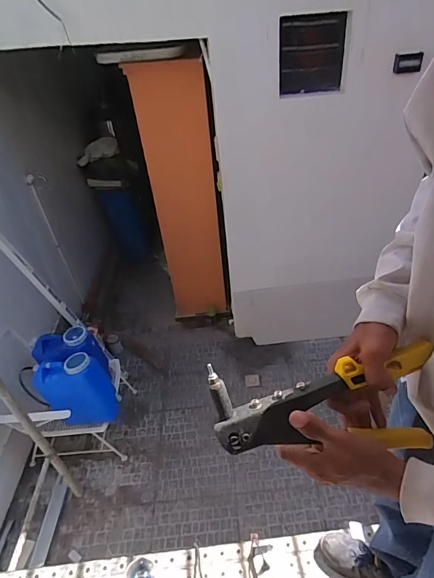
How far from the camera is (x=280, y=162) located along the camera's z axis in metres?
2.18

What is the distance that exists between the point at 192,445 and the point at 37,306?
129.8 centimetres

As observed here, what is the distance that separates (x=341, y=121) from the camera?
2.01 meters

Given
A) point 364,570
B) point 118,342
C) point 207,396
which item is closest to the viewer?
point 364,570

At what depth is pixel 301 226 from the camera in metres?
2.42

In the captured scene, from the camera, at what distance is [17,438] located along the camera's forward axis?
2169 millimetres

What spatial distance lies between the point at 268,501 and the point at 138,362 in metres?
1.33

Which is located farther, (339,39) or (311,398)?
(339,39)

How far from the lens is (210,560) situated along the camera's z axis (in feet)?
3.51

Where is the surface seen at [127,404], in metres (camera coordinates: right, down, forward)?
(-0.581, 0.766, 2.487)

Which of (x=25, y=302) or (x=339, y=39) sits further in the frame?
(x=25, y=302)

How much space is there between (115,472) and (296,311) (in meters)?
1.58

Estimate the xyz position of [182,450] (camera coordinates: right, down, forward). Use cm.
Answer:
(-20.5, 98.0, 224.3)

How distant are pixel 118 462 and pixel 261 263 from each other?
59.86 inches

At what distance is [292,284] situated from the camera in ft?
8.69

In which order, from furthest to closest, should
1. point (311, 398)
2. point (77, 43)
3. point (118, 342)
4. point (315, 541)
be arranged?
point (118, 342)
point (77, 43)
point (315, 541)
point (311, 398)

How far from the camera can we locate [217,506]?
196.9 centimetres

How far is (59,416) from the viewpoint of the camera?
187.4cm

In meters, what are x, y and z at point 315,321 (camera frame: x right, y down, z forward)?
(0.736, 0.247, 2.776)

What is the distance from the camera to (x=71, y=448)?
86.40 inches

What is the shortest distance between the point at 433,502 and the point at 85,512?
2136mm

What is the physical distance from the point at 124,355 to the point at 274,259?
4.224ft

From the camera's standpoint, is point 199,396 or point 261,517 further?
point 199,396
